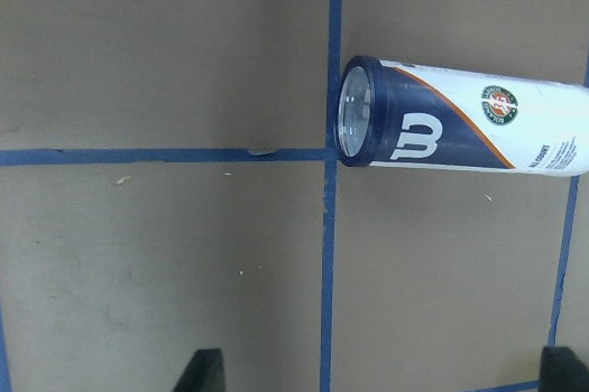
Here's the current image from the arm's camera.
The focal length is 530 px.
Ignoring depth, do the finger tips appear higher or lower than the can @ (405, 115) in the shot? lower
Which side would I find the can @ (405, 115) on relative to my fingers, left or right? right
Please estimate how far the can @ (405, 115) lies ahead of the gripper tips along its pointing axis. about 202 millimetres
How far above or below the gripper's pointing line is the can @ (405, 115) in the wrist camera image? up 75 millimetres
